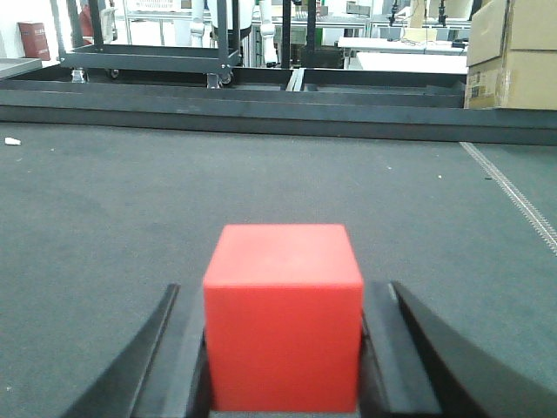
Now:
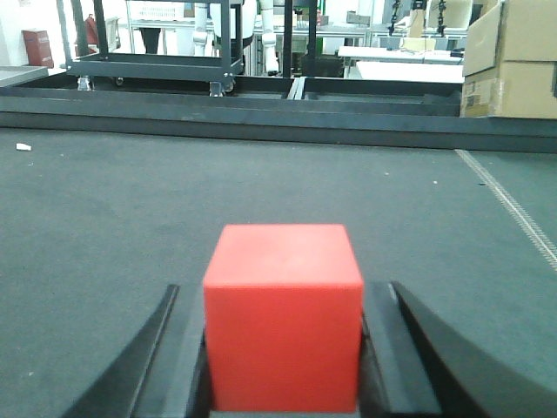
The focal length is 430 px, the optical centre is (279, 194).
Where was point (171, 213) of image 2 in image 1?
[164, 211]
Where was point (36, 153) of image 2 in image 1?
[25, 148]
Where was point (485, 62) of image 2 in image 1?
[490, 51]
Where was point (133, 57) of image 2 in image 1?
[128, 48]
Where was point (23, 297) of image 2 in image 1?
[5, 302]
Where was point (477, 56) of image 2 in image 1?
[482, 45]
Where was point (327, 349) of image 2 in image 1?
moved
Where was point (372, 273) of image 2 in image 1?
[376, 274]
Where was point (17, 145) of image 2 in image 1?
[6, 140]
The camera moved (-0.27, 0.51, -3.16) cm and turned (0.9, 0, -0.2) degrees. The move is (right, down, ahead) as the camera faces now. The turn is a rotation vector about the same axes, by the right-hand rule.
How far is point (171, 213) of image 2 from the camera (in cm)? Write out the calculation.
Match in image 1: (164, 211)
Lens distortion: small
With the camera's turn undone = (164, 211) rotated by (-0.9, 0, 0.2) degrees = (164, 217)
Shift in x = 164 − 171 = -7 px, too small to triangulate
Depth by eye ≈ 71.2 cm
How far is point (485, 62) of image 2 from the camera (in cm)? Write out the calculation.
Match in image 1: (490, 51)
Lens distortion: small
With the camera's turn undone = (490, 51) rotated by (-0.9, 0, 0.2) degrees = (489, 59)
Shift in x = 489 − 485 = 4 px, too small to triangulate
Depth by eye ≈ 101.5 cm
